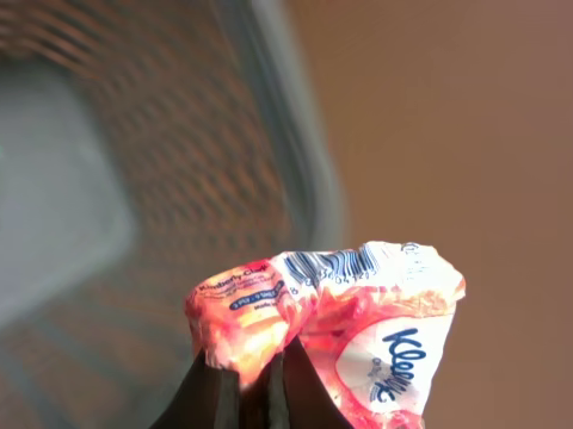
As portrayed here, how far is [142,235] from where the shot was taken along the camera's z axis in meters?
0.413

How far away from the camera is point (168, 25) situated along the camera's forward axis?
286 mm

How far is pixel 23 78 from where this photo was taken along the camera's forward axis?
350 millimetres

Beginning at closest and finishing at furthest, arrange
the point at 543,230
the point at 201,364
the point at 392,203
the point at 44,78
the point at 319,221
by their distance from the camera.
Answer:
the point at 201,364 → the point at 319,221 → the point at 44,78 → the point at 543,230 → the point at 392,203

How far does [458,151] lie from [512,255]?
0.145m

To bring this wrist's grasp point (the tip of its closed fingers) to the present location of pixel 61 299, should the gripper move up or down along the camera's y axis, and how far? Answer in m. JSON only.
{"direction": "down", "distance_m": 0.048}

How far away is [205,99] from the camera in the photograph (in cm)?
30.1

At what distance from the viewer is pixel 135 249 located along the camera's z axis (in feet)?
1.337

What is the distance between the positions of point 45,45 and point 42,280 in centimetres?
22.1

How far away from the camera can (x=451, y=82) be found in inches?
19.02

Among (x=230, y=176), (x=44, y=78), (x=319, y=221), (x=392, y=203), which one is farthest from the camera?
(x=392, y=203)

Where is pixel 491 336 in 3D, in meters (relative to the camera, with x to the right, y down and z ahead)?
(0.278, 0.167, 0.551)

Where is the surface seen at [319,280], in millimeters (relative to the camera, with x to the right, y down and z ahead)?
(8, 17, 98)

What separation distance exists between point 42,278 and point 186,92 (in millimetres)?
224

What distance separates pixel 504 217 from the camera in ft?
1.627

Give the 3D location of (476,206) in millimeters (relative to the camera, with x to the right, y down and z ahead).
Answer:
(240, -10, 513)

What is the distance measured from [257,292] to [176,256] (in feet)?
1.031

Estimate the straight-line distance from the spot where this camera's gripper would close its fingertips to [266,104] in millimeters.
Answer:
215

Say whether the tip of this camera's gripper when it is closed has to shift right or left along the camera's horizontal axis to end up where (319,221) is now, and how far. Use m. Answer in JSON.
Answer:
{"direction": "right", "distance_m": 0.033}

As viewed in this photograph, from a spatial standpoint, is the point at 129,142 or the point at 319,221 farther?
the point at 129,142

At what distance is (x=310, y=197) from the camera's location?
0.289 metres

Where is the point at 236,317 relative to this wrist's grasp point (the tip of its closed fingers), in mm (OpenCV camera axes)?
(-1, -12, -13)

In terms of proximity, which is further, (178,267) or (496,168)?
(496,168)

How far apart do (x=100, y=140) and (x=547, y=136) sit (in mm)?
480

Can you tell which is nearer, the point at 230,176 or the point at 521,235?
the point at 230,176

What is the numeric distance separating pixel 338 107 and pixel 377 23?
0.406ft

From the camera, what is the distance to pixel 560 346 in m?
0.503
